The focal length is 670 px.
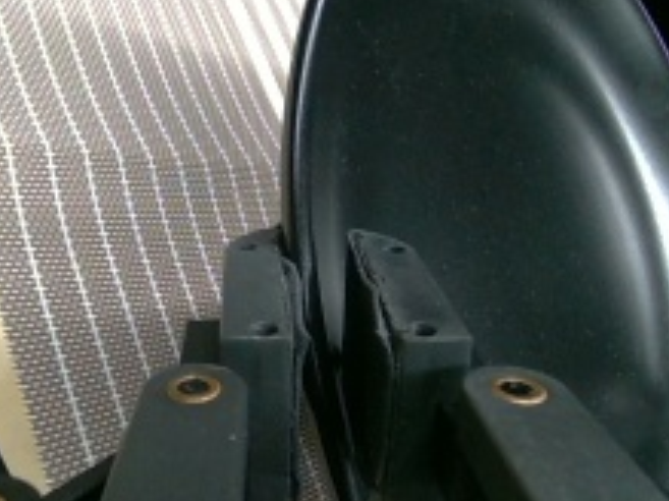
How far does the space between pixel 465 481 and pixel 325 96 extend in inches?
3.91

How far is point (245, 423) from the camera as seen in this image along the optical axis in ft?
0.217

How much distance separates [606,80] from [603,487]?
0.201 metres

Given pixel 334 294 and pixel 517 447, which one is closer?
pixel 517 447

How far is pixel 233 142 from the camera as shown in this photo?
0.870ft

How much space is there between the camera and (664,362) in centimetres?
23.1

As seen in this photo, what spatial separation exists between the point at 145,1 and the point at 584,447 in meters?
0.253

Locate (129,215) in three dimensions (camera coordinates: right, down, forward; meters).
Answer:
(-0.065, -0.011, 0.205)

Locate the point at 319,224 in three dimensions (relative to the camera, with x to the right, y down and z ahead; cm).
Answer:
(-0.3, -0.5, 13.0)

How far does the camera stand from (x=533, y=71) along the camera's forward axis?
0.216m

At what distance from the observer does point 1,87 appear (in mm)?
188

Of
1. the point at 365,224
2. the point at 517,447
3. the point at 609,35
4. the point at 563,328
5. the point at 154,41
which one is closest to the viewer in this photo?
the point at 517,447

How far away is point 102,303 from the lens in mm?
182

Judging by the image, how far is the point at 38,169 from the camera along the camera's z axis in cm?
18.4

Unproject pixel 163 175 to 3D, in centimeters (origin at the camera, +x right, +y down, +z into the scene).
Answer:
(-6.0, -2.6, 22.5)

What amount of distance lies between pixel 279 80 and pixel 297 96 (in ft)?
0.695

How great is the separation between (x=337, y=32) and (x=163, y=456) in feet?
0.393

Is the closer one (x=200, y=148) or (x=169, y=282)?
(x=169, y=282)

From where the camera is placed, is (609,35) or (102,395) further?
(609,35)

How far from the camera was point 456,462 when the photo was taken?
0.074m

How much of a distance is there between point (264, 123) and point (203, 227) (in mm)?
78

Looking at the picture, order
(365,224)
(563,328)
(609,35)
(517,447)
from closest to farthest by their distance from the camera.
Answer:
(517,447) < (365,224) < (563,328) < (609,35)

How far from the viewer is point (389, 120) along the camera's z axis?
0.567 feet
